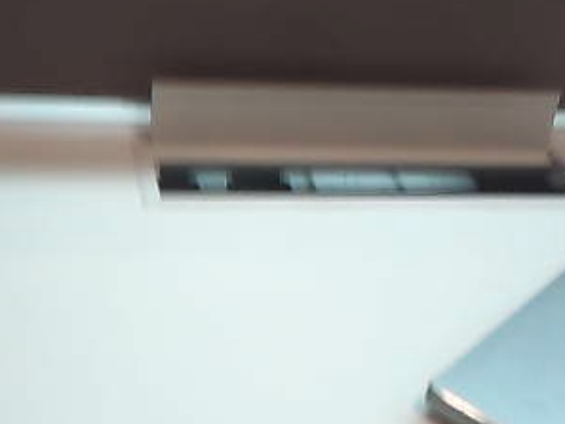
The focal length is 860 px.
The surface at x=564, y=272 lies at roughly 23.3 inches from the camera.
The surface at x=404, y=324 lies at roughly 21.7 inches from the camera.
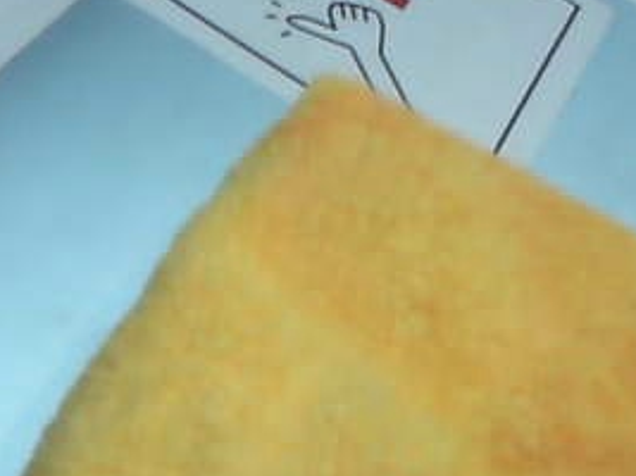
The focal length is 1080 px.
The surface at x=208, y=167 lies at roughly 8.1 inches from the camera.
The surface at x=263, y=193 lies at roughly 7.3 inches from the camera.
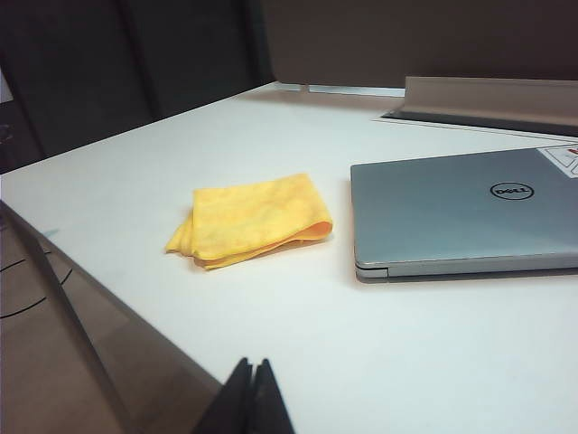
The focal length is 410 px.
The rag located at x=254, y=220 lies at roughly 17.9 inches from the camera.
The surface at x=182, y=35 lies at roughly 85.1 inches from the camera.
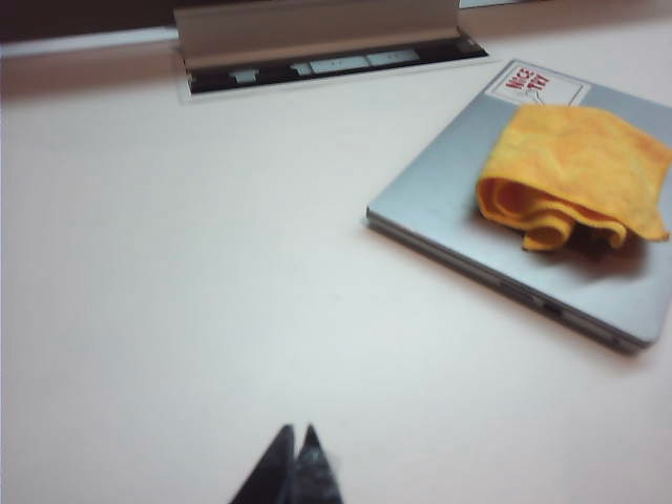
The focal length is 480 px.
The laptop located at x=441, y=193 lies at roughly 16.0 inches from the camera.
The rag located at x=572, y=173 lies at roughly 14.3 inches from the camera.
